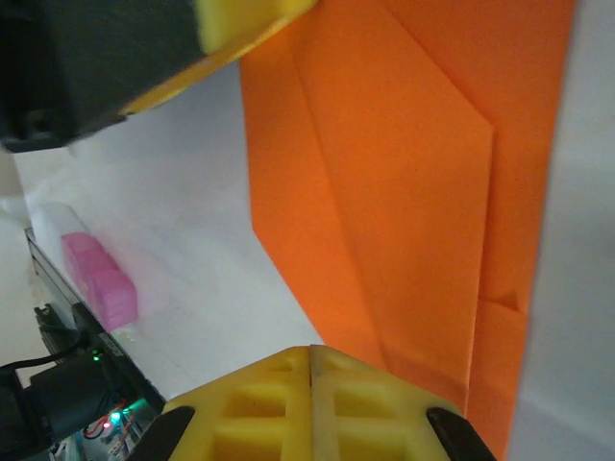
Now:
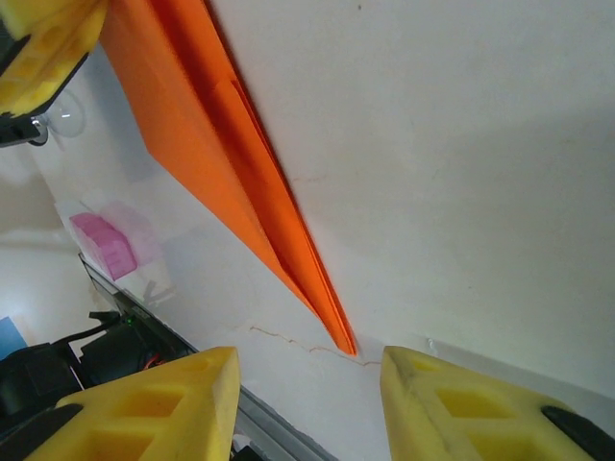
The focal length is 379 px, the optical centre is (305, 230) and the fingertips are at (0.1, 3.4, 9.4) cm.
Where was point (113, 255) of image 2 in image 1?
[117, 307]
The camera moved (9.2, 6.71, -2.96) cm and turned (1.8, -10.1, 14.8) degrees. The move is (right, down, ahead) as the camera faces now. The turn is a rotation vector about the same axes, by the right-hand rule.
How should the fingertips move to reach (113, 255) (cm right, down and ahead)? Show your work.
In image 1: (117, 307)
Lens distortion: small
With the camera's turn undone = (117, 307) rotated by (-1.8, 10.1, -14.8) degrees = (218, 349)
Disparity in x = 218 - 113 = 105 px
Pixels from centre = 218 - 305 = -87 px
Depth = (focal length * move right - pixels from centre * move ahead) / disparity = (379 * 9.2 - (-87) * (-2.96)) / 105 = (3486.8 - 257.52) / 105 = 3229.28 / 105 = 30.8 cm
Right of the camera = (x - centre x) * depth / focal length = (113 - 305) * 30.8 / 379 = -15.6 cm
Down from the camera = (y - centre y) * depth / focal length = (255 - 230) * 30.8 / 379 = 2.0 cm
From the fingertips = (right, down, depth) - fingertips = (-15.6, 2.0, 30.8) - (0.1, 3.4, 9.4) = (-15.7, -1.4, 21.4) cm
If I closed now, would that point be between the fingertips? no
